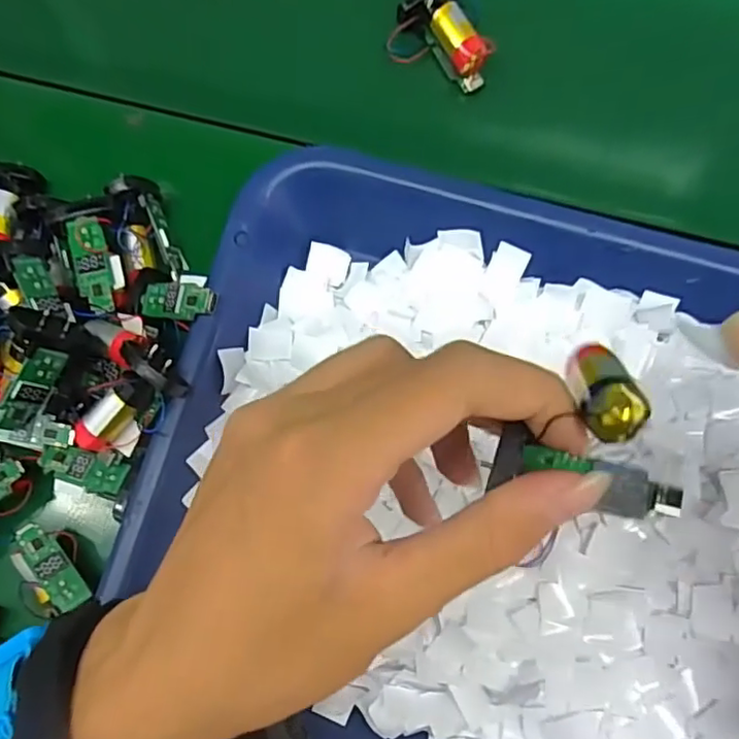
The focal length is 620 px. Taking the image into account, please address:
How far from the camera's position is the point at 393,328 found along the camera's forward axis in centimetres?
29.1

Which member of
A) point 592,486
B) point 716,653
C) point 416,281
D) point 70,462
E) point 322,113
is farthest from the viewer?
point 322,113

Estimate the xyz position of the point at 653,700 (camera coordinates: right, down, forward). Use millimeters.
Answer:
(113, 132, 232)

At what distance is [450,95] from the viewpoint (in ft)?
2.79

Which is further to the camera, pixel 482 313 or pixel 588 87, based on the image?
pixel 588 87

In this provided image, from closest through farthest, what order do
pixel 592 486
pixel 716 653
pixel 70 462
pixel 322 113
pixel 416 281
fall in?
pixel 592 486
pixel 716 653
pixel 70 462
pixel 416 281
pixel 322 113

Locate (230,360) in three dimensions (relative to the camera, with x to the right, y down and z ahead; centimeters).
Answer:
(-6.2, -0.2, 27.7)

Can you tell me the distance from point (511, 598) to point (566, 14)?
75.9cm

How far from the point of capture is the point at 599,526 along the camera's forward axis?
9.80 inches

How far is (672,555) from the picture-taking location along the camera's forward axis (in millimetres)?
245

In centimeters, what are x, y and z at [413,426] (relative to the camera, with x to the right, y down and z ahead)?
(1.0, 1.4, 14.5)

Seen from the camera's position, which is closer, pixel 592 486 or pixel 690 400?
pixel 592 486

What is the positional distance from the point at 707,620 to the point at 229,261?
0.25 meters

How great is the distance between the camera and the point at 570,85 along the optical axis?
0.83 meters

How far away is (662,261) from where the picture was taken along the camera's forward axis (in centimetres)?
28.0

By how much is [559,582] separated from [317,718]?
113 millimetres

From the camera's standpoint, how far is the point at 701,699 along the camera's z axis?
233 mm

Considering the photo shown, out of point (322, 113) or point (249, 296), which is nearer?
point (249, 296)

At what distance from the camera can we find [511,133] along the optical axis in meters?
0.86

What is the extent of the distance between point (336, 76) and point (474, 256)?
0.59m

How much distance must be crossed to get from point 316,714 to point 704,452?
0.649 ft

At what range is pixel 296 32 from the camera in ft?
2.51

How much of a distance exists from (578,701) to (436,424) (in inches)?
6.45
